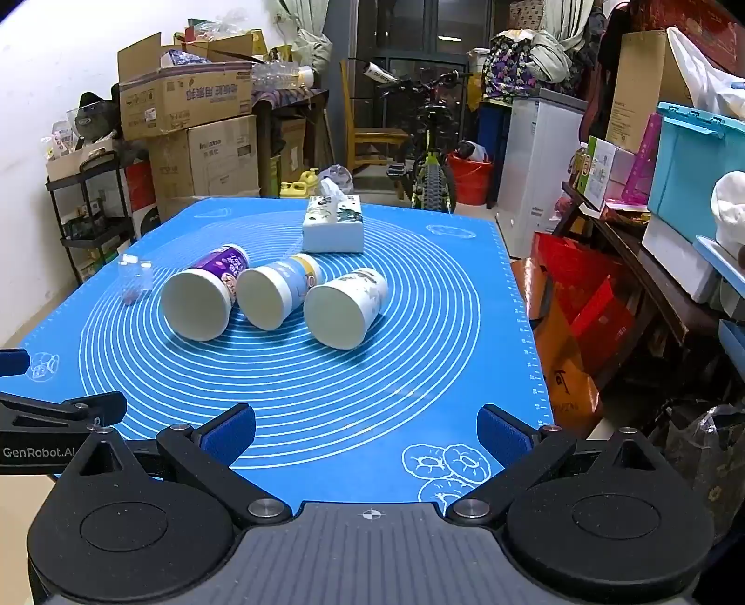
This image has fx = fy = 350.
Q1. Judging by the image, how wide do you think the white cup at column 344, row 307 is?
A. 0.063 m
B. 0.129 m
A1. A. 0.063 m

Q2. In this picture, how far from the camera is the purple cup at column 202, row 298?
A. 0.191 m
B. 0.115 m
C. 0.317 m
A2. C. 0.317 m

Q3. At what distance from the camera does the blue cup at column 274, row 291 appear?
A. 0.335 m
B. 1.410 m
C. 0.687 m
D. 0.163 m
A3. A. 0.335 m

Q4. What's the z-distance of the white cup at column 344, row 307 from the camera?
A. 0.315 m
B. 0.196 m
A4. A. 0.315 m

